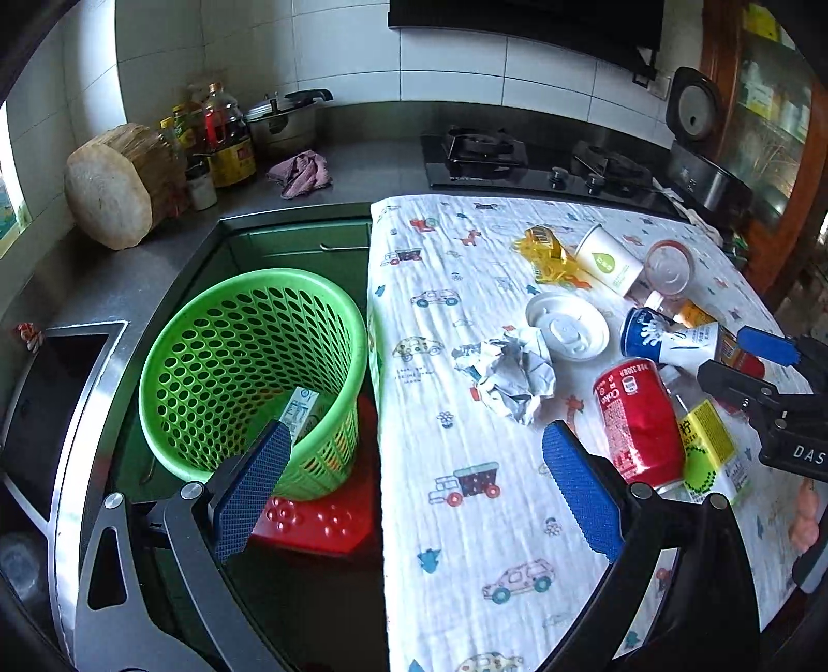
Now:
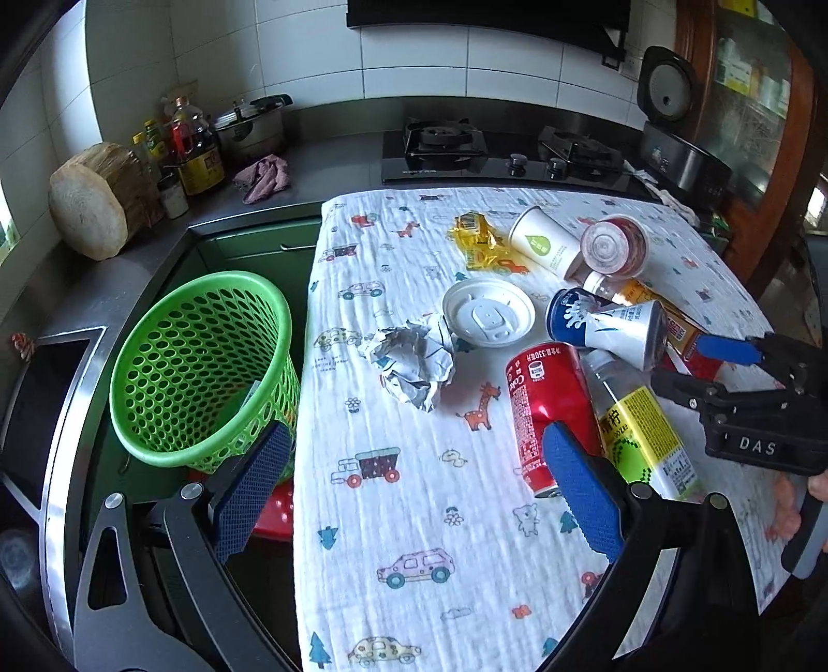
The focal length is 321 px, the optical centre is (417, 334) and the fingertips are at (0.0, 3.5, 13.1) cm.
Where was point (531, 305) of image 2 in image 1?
[604, 321]
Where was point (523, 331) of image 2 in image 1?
[600, 346]
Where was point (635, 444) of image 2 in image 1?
[703, 450]
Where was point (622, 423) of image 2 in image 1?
[692, 432]
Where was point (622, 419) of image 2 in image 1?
[692, 428]
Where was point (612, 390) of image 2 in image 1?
[684, 402]
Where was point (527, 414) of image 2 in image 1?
[625, 426]
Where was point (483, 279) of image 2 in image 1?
[554, 293]
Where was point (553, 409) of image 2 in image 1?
[647, 421]
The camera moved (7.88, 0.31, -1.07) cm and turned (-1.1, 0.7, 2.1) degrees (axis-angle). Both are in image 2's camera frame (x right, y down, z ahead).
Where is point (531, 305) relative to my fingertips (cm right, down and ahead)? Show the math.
Same point in image 1: (604, 321)
Lens distortion: too large to triangulate
Depth by eye ~ 31.7 cm
Right of the camera ~ 11.9 cm
Down from the camera ~ -3.0 cm
From the fingertips = (right, down, depth) - fingertips = (11.9, -3.0, 31.7) - (0.0, 3.5, 13.1) = (11.9, -6.5, 18.6) cm
Between the fingers? no
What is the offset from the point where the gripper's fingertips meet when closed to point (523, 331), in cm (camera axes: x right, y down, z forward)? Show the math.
Same point in image 1: (600, 346)
Lens distortion: too large to triangulate
Depth by eye ~ 30.5 cm
Right of the camera ~ 10.6 cm
Down from the camera ~ -0.2 cm
From the fingertips = (right, down, depth) - fingertips = (10.6, -0.2, 30.5) - (0.0, 3.5, 13.1) = (10.6, -3.7, 17.4) cm
Between the fingers? no
